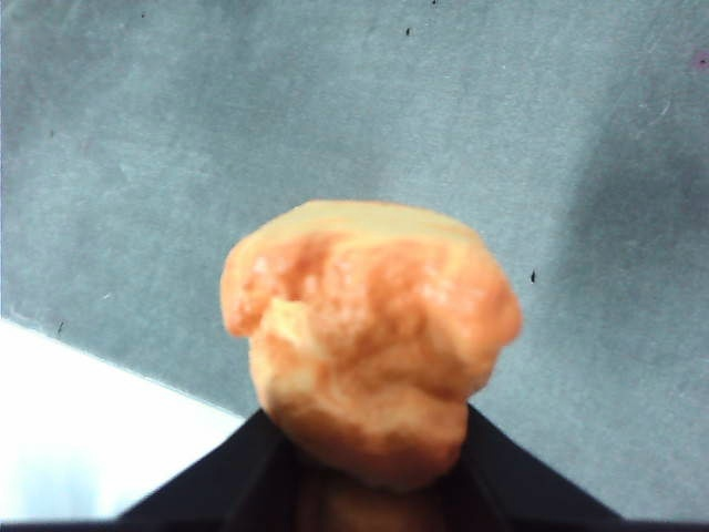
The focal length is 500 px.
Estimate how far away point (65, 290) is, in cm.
38.8
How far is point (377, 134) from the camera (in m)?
0.304
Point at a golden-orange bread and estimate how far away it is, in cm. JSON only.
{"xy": [378, 309], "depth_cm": 7.3}
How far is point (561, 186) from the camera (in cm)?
26.5
